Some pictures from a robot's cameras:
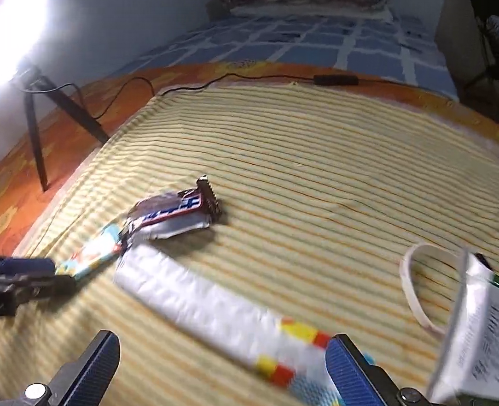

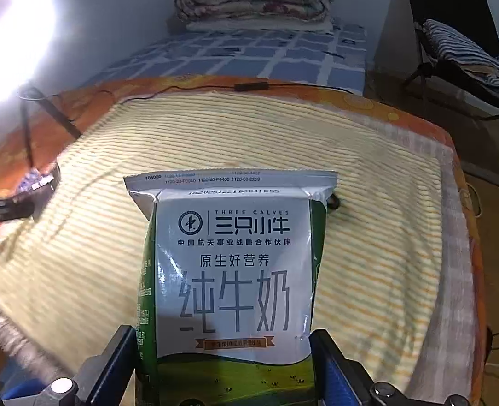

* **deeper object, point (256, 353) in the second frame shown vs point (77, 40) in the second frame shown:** point (77, 40) in the second frame shown
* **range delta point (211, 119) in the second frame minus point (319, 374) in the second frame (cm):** 35
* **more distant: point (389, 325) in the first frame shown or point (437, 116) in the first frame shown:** point (437, 116) in the first frame shown
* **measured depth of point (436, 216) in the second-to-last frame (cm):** 20
